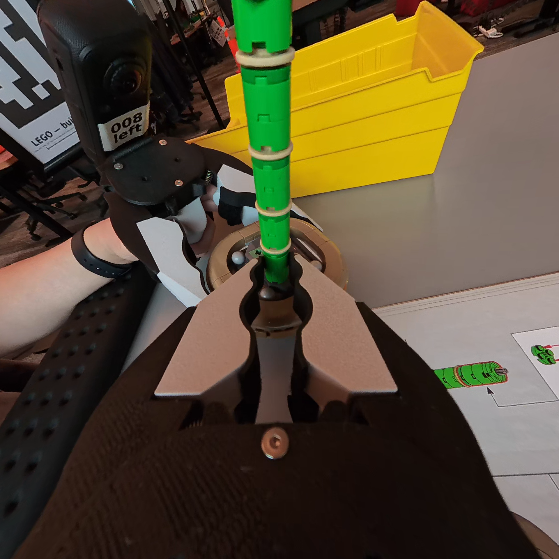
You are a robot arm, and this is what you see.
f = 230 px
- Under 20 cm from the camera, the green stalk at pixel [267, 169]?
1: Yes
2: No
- 1: Yes
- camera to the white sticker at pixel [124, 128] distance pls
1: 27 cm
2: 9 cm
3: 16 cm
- 3: 16 cm
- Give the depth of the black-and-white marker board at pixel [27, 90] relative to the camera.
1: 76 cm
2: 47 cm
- 2: 47 cm
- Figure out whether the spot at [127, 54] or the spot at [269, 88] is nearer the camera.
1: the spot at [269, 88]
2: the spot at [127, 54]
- 1: the spot at [269, 88]
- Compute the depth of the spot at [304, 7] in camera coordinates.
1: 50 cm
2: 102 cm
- 2: 102 cm
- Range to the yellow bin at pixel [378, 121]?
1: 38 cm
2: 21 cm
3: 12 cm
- 2: 21 cm
